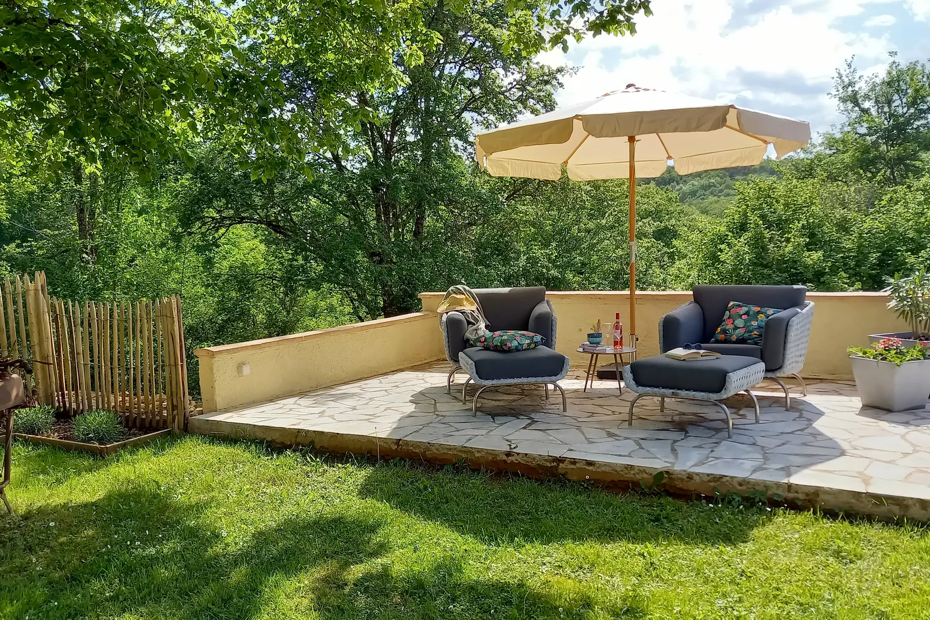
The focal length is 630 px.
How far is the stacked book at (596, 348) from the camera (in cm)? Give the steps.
Opposite edges: (579, 346), (613, 350)
True size: about 28.0 cm
Size in the image = sqrt((613 - 579)^2 + (350 - 346)^2) = 34 px
Distance from the camera = focal length * true size / size in the image = 630 * 28.0 / 34 = 518.8 cm
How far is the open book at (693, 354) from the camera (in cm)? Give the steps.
Opposite edges: (665, 352), (719, 357)
True size: about 37.1 cm
Size in the image = sqrt((719 - 665)^2 + (357 - 352)^2) = 54 px
Distance from the camera = focal length * true size / size in the image = 630 * 37.1 / 54 = 432.8 cm
